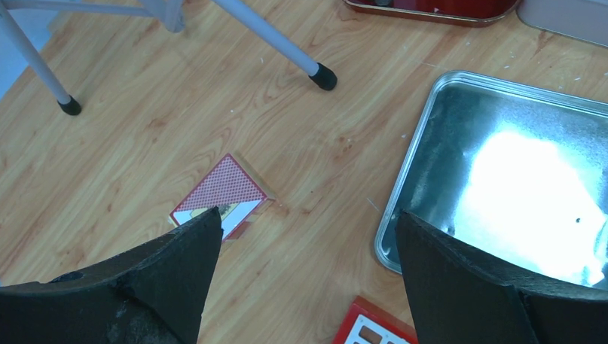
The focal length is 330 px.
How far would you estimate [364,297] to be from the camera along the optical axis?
285mm

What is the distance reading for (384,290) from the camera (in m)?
0.281

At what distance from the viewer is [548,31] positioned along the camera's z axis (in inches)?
11.02

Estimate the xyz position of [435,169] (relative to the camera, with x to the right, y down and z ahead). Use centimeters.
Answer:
(11.6, -0.2, 28.5)

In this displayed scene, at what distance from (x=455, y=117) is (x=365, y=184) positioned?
0.100 metres

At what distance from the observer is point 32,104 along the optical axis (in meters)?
0.453

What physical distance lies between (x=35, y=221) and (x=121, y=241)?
0.141 m

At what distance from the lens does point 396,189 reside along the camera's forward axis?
0.290m

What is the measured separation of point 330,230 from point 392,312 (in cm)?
8.8

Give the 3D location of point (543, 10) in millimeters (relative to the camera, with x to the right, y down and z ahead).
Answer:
(198, -133, 264)

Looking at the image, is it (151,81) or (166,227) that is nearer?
(166,227)

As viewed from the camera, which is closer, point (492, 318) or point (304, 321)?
point (492, 318)

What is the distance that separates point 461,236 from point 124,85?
1.369 feet

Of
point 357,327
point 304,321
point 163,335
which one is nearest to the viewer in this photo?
point 163,335

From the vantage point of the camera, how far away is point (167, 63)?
398 millimetres

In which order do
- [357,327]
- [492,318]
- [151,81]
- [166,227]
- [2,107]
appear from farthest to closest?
1. [2,107]
2. [151,81]
3. [166,227]
4. [357,327]
5. [492,318]

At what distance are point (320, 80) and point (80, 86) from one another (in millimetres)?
332

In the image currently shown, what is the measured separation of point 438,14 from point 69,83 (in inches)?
18.10

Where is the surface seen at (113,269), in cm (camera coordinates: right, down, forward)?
(-4.7, 2.4, 8.1)

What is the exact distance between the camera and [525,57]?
282mm

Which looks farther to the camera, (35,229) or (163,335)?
(35,229)

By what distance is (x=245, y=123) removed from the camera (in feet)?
1.155

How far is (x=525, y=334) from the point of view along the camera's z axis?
6.0 centimetres
